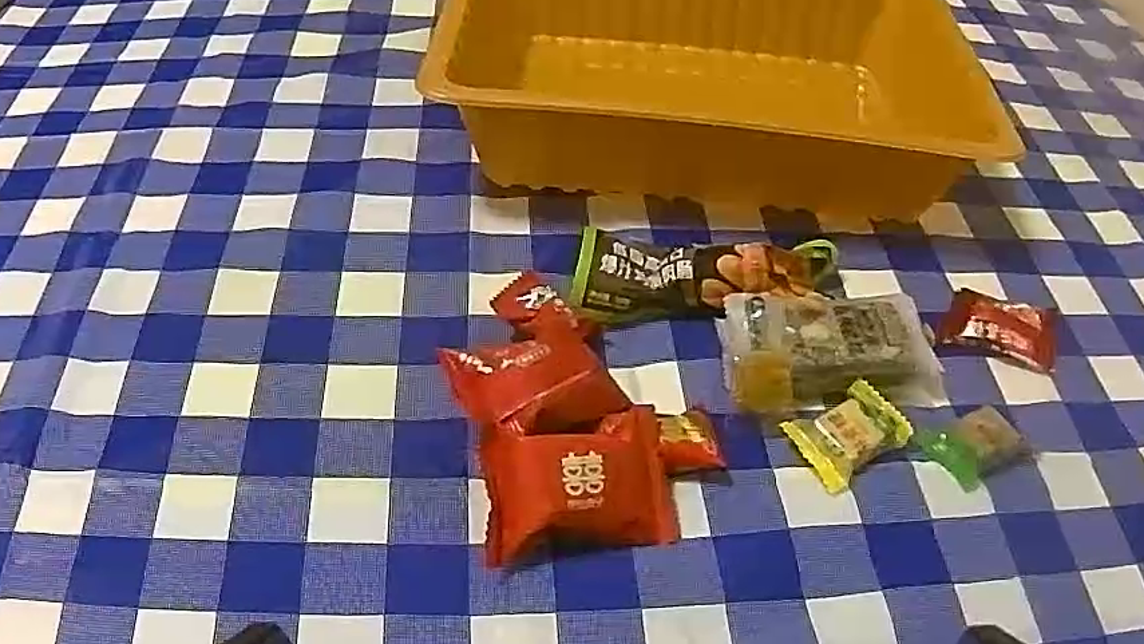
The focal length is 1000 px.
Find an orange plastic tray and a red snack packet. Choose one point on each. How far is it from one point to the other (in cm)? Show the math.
Orange plastic tray: at (596, 59), depth ≈ 56.3 cm
Red snack packet: at (596, 489), depth ≈ 32.3 cm
Gap in the image plane ≈ 22.5 cm
Depth gap = 56.3 − 32.3 = 24.0 cm
Distance = √(gap in the image plane² + depth gap²) = √(22.5² + 24.0²) = 32.9 cm
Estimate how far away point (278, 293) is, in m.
0.40
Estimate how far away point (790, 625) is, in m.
0.32
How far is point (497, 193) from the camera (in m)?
0.47
